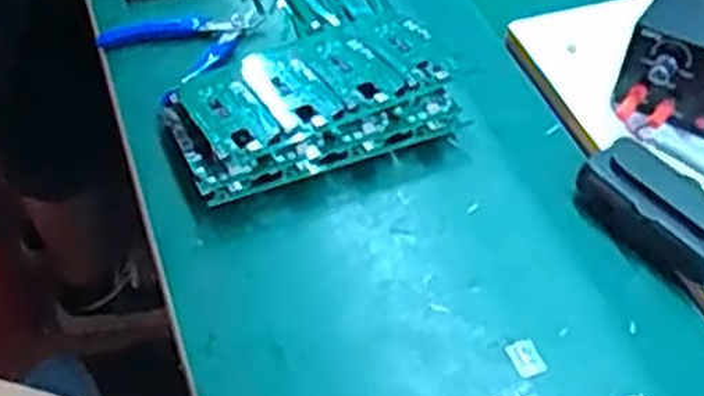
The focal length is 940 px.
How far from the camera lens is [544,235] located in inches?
24.49

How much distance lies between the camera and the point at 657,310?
22.99 inches

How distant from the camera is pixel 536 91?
0.70 m

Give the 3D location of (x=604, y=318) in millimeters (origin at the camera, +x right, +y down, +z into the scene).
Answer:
(146, 70, 578)

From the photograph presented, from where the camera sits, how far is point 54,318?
4.437 ft

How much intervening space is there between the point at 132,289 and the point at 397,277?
33.10 inches

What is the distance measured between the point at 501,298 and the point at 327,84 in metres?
0.19

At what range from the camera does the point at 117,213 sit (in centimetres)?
136.3

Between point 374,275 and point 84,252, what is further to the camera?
point 84,252

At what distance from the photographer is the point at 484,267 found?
1.977 ft

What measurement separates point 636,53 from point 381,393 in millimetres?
286

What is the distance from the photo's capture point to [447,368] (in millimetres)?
555

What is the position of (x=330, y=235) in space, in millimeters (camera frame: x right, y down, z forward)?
(-15, 24, 618)

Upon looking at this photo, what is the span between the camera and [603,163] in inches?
24.45

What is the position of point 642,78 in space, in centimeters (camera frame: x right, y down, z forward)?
(19.1, -8.1, 65.5)

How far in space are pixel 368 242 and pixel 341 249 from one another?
0.70 inches

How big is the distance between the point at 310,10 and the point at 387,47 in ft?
0.33

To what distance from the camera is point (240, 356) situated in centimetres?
55.3

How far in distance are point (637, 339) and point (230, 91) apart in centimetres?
30.9

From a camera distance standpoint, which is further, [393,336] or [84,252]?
[84,252]
